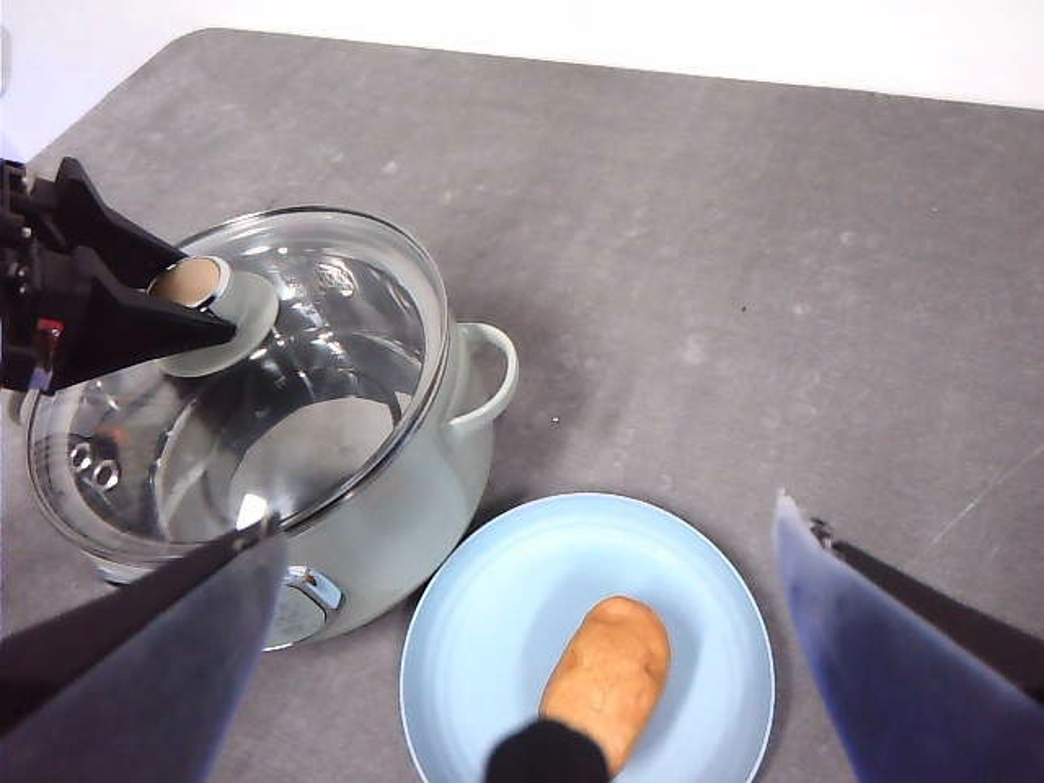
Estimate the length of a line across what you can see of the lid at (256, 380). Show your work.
True size ≈ 22.7 cm
Endpoints: (96, 553), (398, 230)
Apparent size = √((398 - 96)² + (553 - 230)²) = 442 px
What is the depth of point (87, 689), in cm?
6.4
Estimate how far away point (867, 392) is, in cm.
48.7
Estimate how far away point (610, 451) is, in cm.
49.3
